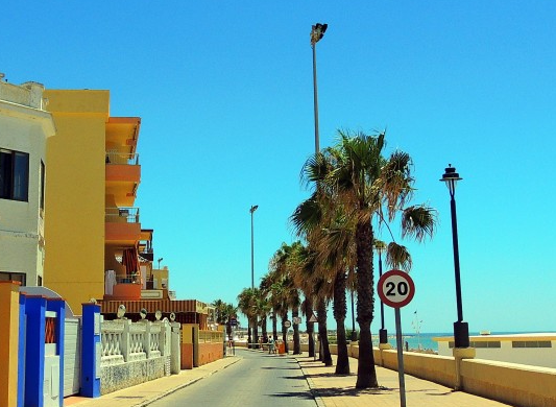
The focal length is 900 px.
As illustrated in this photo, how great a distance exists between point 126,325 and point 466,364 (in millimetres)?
11683

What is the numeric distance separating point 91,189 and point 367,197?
65.8 ft

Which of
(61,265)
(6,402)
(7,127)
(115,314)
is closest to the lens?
(6,402)

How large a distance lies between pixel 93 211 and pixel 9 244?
15716 mm

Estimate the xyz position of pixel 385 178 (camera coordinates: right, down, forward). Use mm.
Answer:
(3312, -774, 28129)

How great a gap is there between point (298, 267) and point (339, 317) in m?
10.2

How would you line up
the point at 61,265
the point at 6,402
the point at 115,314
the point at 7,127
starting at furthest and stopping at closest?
1. the point at 61,265
2. the point at 115,314
3. the point at 7,127
4. the point at 6,402

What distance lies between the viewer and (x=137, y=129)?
4799 centimetres

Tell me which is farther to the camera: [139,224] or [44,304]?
[139,224]

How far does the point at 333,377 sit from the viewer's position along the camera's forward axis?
39070 millimetres

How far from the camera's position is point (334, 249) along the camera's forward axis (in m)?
30.4

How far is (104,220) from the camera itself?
45.1m

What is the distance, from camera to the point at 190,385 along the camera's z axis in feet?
114

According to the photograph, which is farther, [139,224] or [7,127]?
[139,224]

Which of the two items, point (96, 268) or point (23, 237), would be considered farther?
point (96, 268)

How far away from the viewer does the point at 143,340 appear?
3580 centimetres

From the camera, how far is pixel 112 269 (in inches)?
1916

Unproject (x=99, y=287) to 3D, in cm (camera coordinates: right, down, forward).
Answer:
(-873, 411, 4365)

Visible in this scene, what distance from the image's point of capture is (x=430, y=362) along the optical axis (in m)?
33.5

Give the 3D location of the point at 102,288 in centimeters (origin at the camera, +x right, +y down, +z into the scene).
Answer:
(-857, 416, 4364)

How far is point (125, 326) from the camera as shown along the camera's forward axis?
31.3 m

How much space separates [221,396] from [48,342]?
30.4ft

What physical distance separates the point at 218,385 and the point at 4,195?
1177 cm
